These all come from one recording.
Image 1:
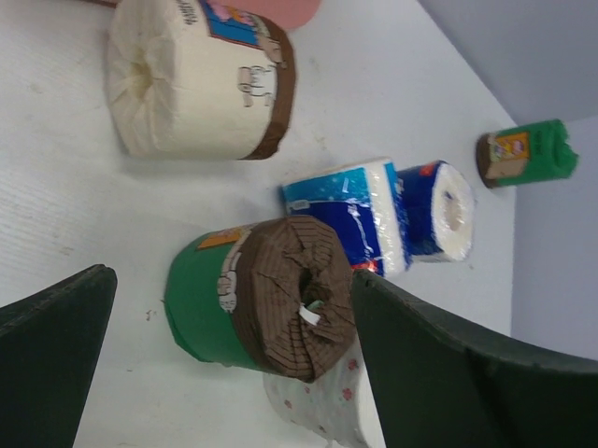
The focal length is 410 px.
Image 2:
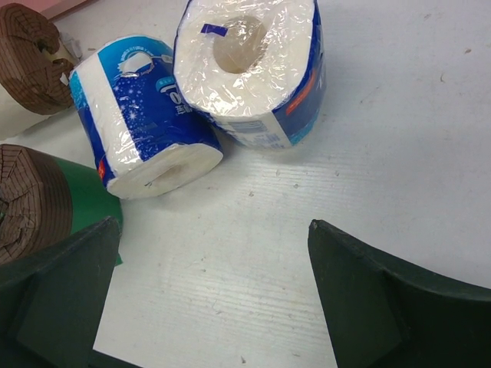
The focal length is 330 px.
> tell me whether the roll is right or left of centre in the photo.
left
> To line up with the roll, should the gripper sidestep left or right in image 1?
left
